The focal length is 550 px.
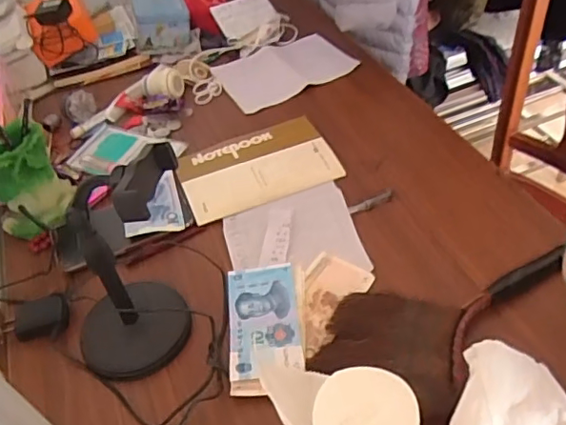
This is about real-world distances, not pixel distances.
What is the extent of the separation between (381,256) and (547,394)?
22.0 centimetres

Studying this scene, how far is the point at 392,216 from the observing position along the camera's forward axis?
0.662 meters

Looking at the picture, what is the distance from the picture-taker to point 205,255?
66.1cm

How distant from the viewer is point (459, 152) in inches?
28.49

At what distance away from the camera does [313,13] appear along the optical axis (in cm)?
120.0

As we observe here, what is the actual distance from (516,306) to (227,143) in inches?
16.81

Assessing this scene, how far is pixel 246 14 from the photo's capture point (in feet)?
3.252

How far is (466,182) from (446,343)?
249mm

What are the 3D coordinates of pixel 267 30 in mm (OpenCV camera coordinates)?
(-27, -317, 968)

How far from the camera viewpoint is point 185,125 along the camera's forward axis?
2.724 feet

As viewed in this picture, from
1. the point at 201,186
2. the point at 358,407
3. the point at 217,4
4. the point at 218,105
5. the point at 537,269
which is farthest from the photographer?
the point at 217,4

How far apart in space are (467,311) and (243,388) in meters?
0.223

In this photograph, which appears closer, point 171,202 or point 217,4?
point 171,202

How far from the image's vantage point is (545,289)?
55.7 cm

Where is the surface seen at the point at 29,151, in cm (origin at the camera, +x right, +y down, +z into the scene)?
(-28.8, -6.9, 62.8)

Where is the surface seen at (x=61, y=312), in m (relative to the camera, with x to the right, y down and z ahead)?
(-0.233, 0.105, 0.584)

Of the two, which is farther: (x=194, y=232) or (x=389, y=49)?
(x=389, y=49)

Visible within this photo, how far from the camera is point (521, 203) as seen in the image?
0.651 meters

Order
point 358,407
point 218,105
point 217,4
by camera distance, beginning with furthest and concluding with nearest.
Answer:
point 217,4 > point 218,105 > point 358,407

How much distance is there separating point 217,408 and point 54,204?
36.5cm

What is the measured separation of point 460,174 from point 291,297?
0.279 m

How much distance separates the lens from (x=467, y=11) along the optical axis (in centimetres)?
121.2

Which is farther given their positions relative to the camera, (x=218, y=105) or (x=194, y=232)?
(x=218, y=105)
